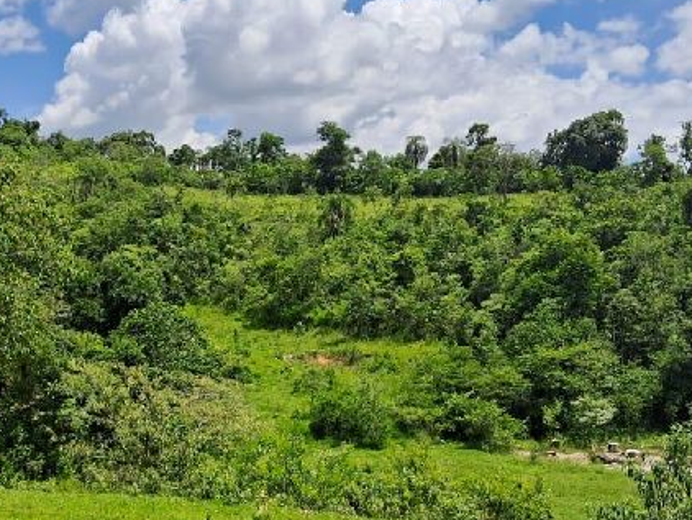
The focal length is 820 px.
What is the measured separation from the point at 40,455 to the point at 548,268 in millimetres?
32072

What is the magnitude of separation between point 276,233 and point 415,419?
25.3m

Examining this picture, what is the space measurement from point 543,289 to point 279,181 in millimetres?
33946

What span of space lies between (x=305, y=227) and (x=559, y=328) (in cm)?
2178

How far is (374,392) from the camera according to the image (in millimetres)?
36093

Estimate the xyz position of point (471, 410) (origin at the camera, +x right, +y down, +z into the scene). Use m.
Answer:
(5.43, 6.63, 36.23)

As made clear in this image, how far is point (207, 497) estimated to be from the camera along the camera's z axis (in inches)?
778

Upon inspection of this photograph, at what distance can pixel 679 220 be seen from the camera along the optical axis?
58607 mm

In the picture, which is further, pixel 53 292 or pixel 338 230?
pixel 338 230

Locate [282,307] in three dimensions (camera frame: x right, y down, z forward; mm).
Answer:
(-3853, 2898, 49371)

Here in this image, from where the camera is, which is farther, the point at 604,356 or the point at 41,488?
the point at 604,356

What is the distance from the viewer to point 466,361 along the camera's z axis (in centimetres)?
3993

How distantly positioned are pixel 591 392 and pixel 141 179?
4268 cm

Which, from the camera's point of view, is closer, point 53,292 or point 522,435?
point 53,292

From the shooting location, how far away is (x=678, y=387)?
40.4 metres

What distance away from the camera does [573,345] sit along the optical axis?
139ft

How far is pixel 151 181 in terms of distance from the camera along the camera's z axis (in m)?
69.0

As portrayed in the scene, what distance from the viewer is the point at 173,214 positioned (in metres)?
55.3

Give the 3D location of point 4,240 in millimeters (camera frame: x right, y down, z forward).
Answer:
(-8822, -517, 20549)

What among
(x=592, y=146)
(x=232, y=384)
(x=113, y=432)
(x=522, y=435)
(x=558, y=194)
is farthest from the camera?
(x=592, y=146)

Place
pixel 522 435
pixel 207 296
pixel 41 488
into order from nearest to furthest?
pixel 41 488
pixel 522 435
pixel 207 296

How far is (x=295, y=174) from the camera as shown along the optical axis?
75619 mm

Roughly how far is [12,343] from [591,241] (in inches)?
1425
